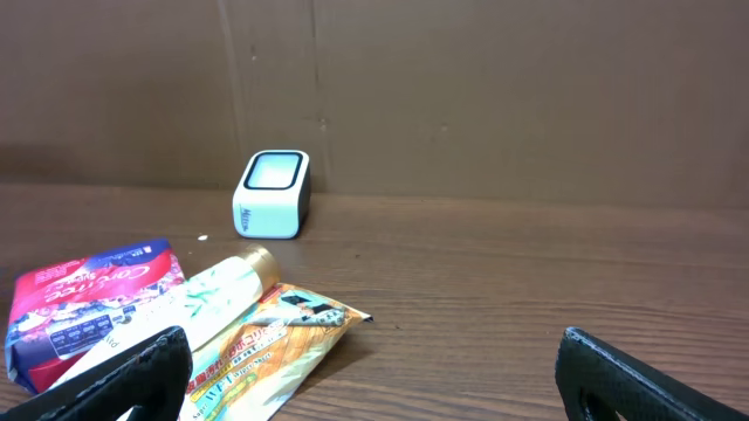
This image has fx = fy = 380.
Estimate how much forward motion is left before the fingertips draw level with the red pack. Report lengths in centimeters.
18.3
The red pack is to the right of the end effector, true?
No
